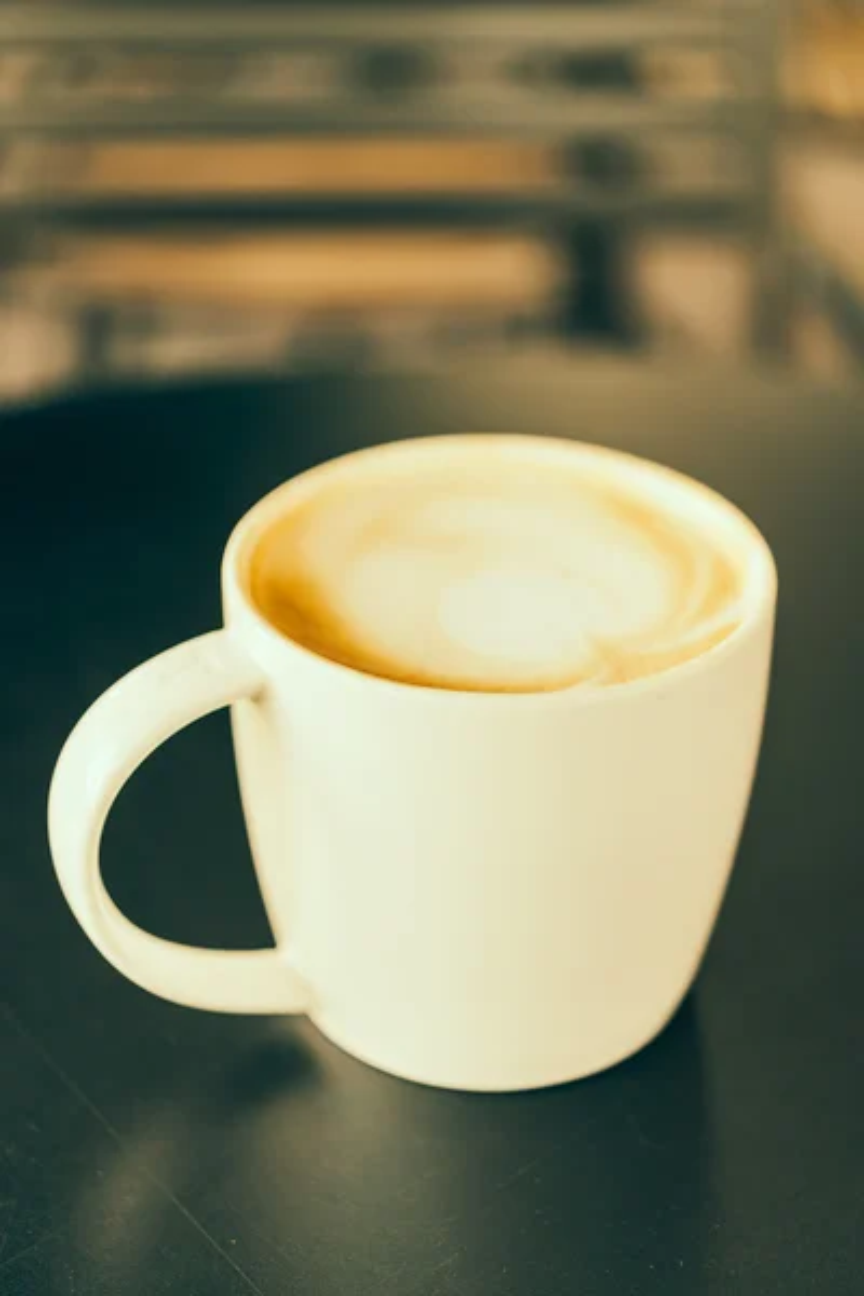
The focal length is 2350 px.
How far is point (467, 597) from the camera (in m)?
0.388
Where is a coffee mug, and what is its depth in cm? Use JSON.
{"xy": [452, 798], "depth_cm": 35.3}
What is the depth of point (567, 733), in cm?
34.8
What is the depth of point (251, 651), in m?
0.367
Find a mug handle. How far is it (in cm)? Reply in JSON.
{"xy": [96, 795], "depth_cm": 35.6}
